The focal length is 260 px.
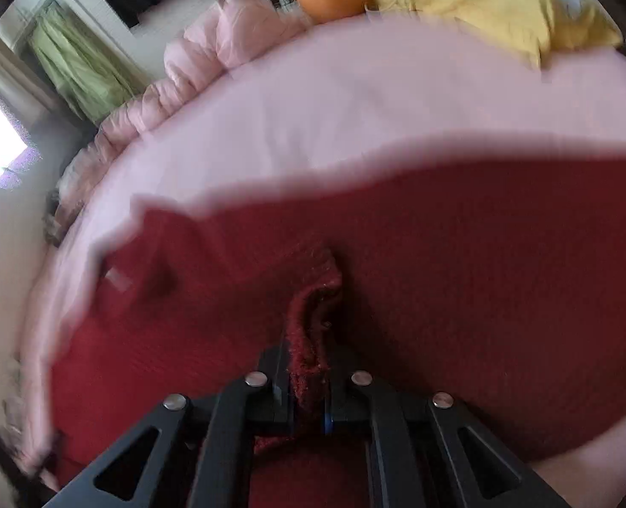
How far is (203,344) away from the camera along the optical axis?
0.407 feet

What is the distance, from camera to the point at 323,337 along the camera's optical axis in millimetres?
95

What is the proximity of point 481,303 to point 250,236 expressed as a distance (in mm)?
125

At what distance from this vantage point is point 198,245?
168mm

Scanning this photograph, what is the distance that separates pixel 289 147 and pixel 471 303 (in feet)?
0.603

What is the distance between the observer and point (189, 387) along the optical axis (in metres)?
0.114

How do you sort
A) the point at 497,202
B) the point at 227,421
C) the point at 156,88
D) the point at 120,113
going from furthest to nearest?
1. the point at 120,113
2. the point at 156,88
3. the point at 497,202
4. the point at 227,421

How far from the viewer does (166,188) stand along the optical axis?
307 millimetres

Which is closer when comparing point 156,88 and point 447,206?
point 447,206

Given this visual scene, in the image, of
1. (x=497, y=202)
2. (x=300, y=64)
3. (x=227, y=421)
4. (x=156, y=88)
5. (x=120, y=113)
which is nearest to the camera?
(x=227, y=421)

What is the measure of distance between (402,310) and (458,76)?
0.229m

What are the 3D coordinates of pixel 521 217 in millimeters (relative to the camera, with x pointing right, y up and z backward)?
(89, 16, -85)

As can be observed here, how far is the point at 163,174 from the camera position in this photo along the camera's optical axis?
35.2cm

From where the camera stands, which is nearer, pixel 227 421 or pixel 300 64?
pixel 227 421

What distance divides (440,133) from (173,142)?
19.19 inches

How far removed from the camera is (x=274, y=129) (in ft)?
0.795

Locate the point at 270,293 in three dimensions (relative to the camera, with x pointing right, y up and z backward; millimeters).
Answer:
(-20, -19, -123)

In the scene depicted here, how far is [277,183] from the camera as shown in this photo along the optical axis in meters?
0.181

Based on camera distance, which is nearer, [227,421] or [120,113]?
[227,421]

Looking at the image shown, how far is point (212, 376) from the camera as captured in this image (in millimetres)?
111

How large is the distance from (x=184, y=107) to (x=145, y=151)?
0.190m

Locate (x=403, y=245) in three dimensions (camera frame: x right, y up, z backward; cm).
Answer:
(3.8, 0.4, -10.6)

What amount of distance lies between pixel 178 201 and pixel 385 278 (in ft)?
0.820
